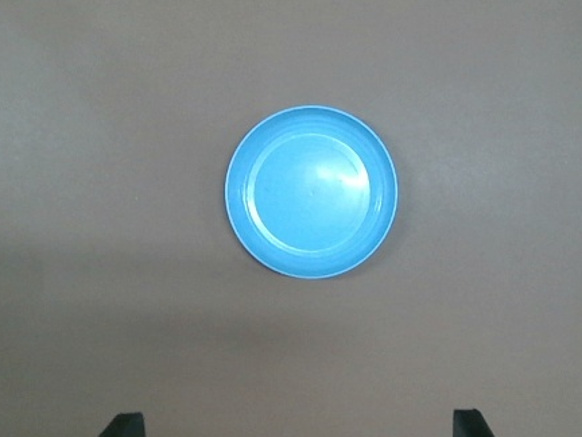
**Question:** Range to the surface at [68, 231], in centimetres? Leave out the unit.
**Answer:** 65.0

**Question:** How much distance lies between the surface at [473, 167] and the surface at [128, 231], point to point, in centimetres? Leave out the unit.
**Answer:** 41.8

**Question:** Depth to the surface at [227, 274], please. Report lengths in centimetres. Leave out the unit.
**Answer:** 63.2

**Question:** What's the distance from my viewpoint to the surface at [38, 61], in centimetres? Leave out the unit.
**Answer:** 64.6

